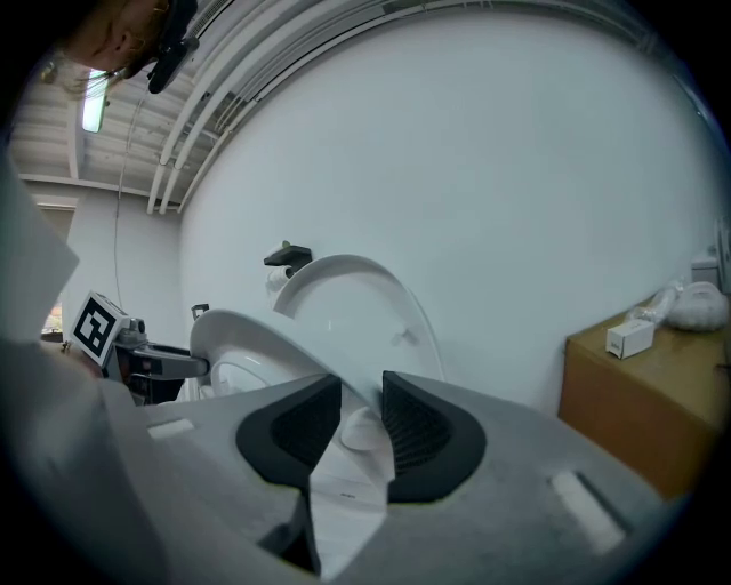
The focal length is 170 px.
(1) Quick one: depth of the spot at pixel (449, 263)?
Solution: 0.420 m
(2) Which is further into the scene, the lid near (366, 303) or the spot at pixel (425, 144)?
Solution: The spot at pixel (425, 144)
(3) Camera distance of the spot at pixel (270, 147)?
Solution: 0.719 m
